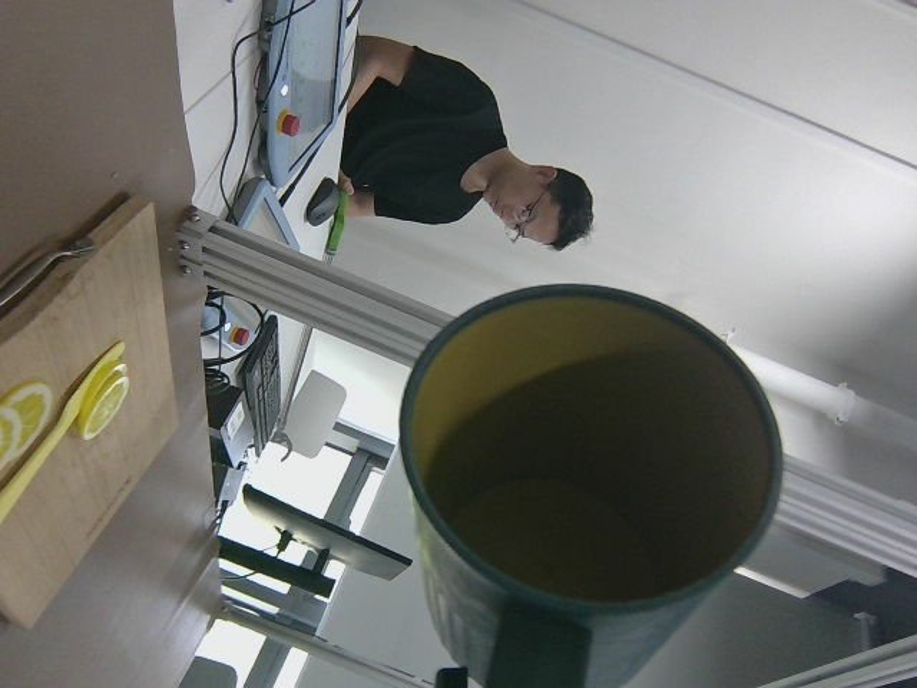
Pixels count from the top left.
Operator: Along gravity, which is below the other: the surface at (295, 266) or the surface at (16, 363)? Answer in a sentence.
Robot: It's the surface at (16, 363).
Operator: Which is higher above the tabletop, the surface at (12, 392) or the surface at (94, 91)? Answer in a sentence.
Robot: The surface at (12, 392) is higher.
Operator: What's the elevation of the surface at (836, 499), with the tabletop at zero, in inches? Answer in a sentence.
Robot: Its height is 24.7 in.
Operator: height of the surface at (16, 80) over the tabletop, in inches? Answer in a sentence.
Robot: It's 0.0 in up.
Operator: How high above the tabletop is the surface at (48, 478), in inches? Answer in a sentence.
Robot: It's 0.7 in up.
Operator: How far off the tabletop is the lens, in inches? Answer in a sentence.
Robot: The camera is at 10.9 in.
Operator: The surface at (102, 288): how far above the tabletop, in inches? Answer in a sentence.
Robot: It's 0.7 in up.
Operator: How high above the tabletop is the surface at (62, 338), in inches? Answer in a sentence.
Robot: Its height is 0.7 in.
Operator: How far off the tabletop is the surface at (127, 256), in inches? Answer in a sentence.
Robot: Its height is 0.7 in.
